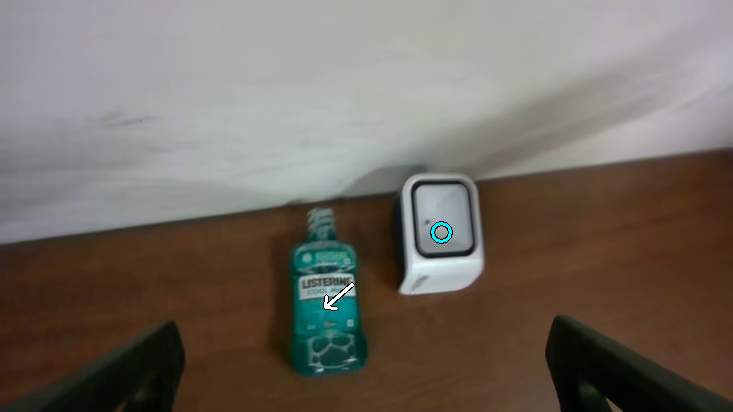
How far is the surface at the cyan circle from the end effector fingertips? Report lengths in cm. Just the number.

32.5

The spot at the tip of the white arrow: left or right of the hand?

left

